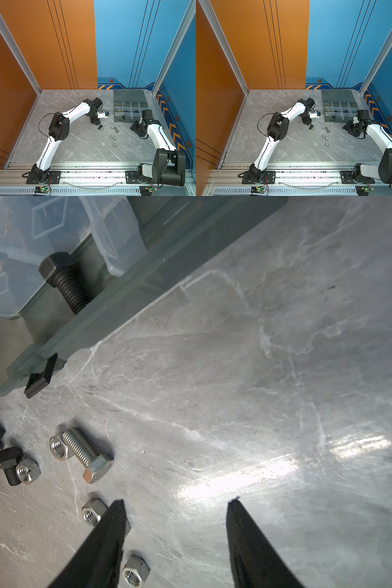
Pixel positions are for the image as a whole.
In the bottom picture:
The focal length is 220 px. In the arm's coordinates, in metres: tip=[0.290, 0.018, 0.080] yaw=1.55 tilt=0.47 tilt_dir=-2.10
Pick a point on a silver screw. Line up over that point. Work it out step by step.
Silver screw: pixel (86, 452)
Going straight down, the gripper lands at: (218, 441)
Gap right in the image ≈ -0.115 m
Gap up in the image ≈ -0.028 m
Image right, in the arm's axes = (cos(yaw), sin(yaw)) = (cos(1.55), sin(1.55)) = (0.021, 1.000)
Image up, in the arm's axes = (-sin(yaw), cos(yaw)) = (-1.000, 0.021)
Move = gap right × image right + gap up × image up = -0.115 × (0.021, 1.000) + (-0.028) × (-1.000, 0.021) = (0.026, -0.116) m
New position = tip + move = (0.290, 0.018) + (0.026, -0.116) = (0.316, -0.098) m
Distance to move = √(0.026² + (-0.116)²) = 0.119 m
Lined up to begin with (within 0.02 m)? 0.119 ≥ 0.02, so no
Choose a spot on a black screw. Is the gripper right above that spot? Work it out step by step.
Black screw: pixel (66, 282)
Going straight down, the gripper lands at: (218, 441)
Gap right in the image ≈ -0.110 m
Gap up in the image ≈ 0.102 m
Image right, in the arm's axes = (cos(yaw), sin(yaw)) = (cos(1.55), sin(1.55)) = (0.021, 1.000)
Image up, in the arm's axes = (-sin(yaw), cos(yaw)) = (-1.000, 0.021)
Move = gap right × image right + gap up × image up = -0.110 × (0.021, 1.000) + 0.102 × (-1.000, 0.021) = (-0.104, -0.108) m
New position = tip + move = (0.290, 0.018) + (-0.104, -0.108) = (0.186, -0.090) m
Distance to move = √((-0.104)² + (-0.108)²) = 0.150 m
Lined up (within 0.02 m)? 0.150 ≥ 0.02, so no
